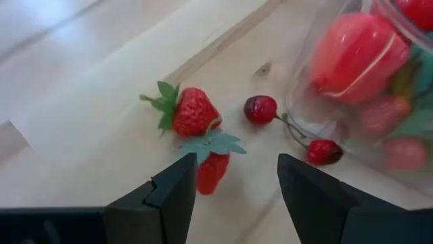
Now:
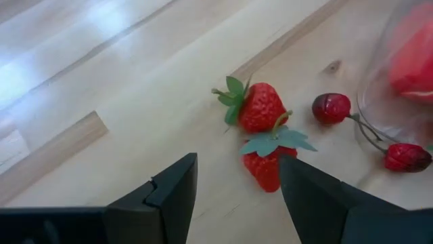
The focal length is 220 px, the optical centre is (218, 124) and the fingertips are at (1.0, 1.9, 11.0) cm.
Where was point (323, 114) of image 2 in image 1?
[252, 116]
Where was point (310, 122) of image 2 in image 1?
[244, 122]
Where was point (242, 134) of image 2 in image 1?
[177, 139]
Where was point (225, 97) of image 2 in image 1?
[156, 103]
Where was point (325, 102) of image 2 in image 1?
[254, 104]
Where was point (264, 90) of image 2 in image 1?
[193, 95]
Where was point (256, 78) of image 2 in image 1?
[192, 80]
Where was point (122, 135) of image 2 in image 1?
[47, 145]
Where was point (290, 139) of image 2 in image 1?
[222, 143]
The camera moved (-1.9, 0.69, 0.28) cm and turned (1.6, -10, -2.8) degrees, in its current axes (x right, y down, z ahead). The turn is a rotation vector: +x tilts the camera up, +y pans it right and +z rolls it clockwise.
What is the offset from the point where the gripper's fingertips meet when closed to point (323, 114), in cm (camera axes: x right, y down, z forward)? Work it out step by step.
In image 1: (252, 116)
Lens distortion: small
Without the rotation = (252, 116) rotated by (-1.6, 10, 2.8) degrees = (293, 125)
Parallax in x = 293 - 323 = -30 px
Pixels from centre = 293 - 218 = 75 px
Depth = (focal length * move right - pixels from centre * move ahead) / parallax = (220 * (-1.9) - 75 * 0.28) / (-30) = (-418 - 21) / (-30) = -439 / (-30) = 14.6 cm
Right of the camera = (x - centre x) * depth / focal length = (323 - 218) * 14.6 / 220 = 7.0 cm
Down from the camera = (y - centre y) * depth / focal length = (114 - 124) * 14.6 / 220 = -0.7 cm
From the fingertips = (right, down, depth) - fingertips = (7.0, -0.7, 14.6) - (1.0, 1.9, 11.0) = (6.0, -2.6, 3.6) cm
Between the fingers? no
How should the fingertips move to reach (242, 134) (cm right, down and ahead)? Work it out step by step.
In image 1: (177, 139)
Lens distortion: small
Without the rotation = (177, 139) rotated by (-1.6, 10, 2.8) degrees = (215, 144)
Parallax in x = 215 - 242 = -27 px
Pixels from centre = 215 - 218 = -3 px
Depth = (focal length * move right - pixels from centre * move ahead) / parallax = (220 * (-1.9) - (-3) * 0.28) / (-27) = (-418 - (-0.84)) / (-27) = -417.16 / (-27) = 15.5 cm
Right of the camera = (x - centre x) * depth / focal length = (242 - 218) * 15.5 / 220 = 1.7 cm
Down from the camera = (y - centre y) * depth / focal length = (134 - 124) * 15.5 / 220 = 0.7 cm
From the fingertips = (right, down, depth) - fingertips = (1.7, 0.7, 15.5) - (1.0, 1.9, 11.0) = (0.7, -1.2, 4.5) cm
Between the fingers? no
